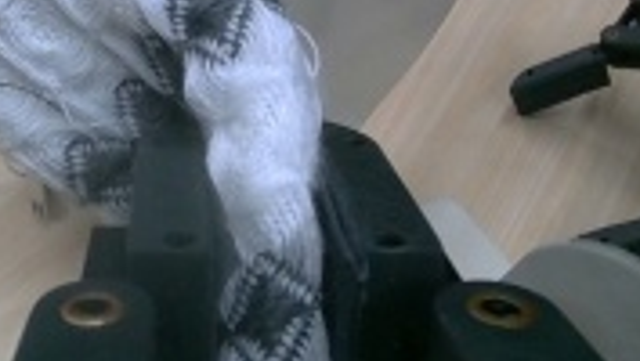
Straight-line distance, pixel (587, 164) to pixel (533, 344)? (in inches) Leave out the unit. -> 12.4
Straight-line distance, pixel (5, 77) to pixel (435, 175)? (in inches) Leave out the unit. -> 10.1
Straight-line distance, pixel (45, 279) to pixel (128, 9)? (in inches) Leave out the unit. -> 7.4
